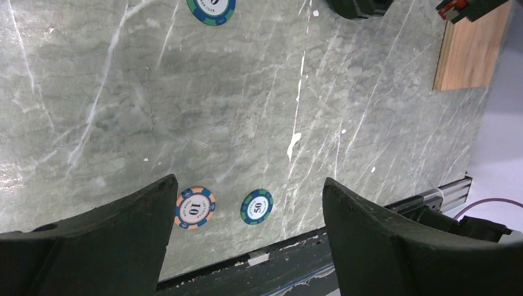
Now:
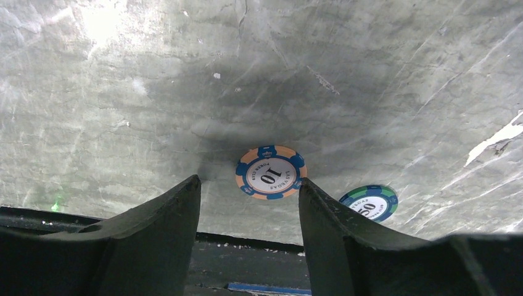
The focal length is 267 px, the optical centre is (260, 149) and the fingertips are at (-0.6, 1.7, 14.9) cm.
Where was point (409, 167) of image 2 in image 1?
[265, 172]
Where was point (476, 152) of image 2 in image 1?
[289, 152]
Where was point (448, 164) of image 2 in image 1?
[282, 163]
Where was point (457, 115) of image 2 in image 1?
[270, 138]
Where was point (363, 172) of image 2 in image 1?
[244, 185]
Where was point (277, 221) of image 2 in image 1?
[210, 242]
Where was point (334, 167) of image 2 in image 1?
[227, 188]
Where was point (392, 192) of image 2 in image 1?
[265, 190]
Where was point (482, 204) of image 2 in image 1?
[312, 178]
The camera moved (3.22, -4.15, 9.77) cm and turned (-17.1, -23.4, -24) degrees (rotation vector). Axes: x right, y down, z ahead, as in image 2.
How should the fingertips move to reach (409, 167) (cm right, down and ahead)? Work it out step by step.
In image 1: (265, 172)
Lens distortion: small
Corrected for the turn = (265, 172) rotated by (17.1, 23.4, 24) degrees = (386, 116)
Disparity in y = 116 - 167 = -51 px
Pixels from centre = 116 - 149 = -33 px
Depth = (focal length * move down - pixels from centre * move ahead) / disparity = (267 * (-4.15) - (-33) * 9.77) / (-51) = (-1108.05 - (-322.41)) / (-51) = -785.64 / (-51) = 15.4 cm
Right of the camera = (x - centre x) * depth / focal length = (409 - 260) * 15.4 / 267 = 8.6 cm
Down from the camera = (y - centre y) * depth / focal length = (167 - 149) * 15.4 / 267 = 1.0 cm
Offset = (right, down, depth) - fingertips = (8.6, 1.0, 15.4) - (-0.6, 1.7, 14.9) = (9.2, -0.7, 0.5) cm
Between the fingers? no
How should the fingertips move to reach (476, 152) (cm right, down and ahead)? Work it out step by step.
In image 1: (289, 152)
Lens distortion: small
Corrected for the turn = (289, 152) rotated by (17.1, 23.4, 24) degrees = (426, 106)
Disparity in x = 426 - 476 = -50 px
Pixels from centre = 426 - 260 = 166 px
Depth = (focal length * move right - pixels from centre * move ahead) / disparity = (267 * 3.22 - 166 * 9.77) / (-50) = (859.74 - 1621.82) / (-50) = -762.08 / (-50) = 15.2 cm
Right of the camera ~ 12.5 cm
Down from the camera ~ 0.1 cm
Offset = (right, down, depth) - fingertips = (12.5, 0.1, 15.2) - (-0.6, 1.7, 14.9) = (13.1, -1.6, 0.3) cm
Between the fingers? no
